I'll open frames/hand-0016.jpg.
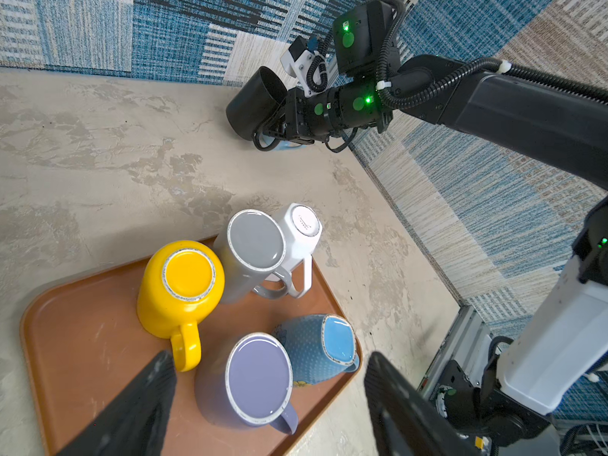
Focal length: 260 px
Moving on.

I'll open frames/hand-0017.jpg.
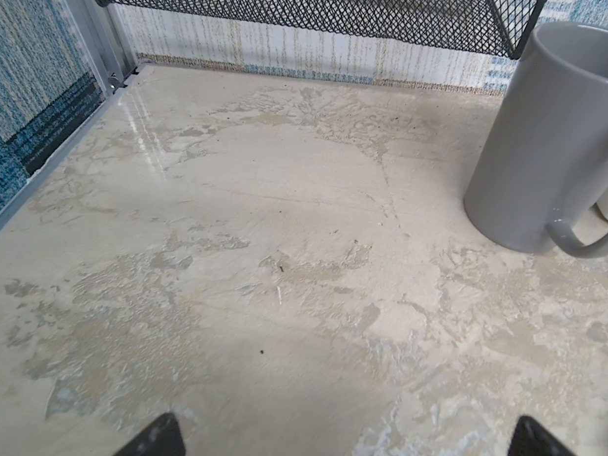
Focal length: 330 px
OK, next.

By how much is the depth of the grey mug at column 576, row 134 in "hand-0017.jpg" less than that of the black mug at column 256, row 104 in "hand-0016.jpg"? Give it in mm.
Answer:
272 mm
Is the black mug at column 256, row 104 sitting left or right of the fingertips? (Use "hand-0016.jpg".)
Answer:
Left
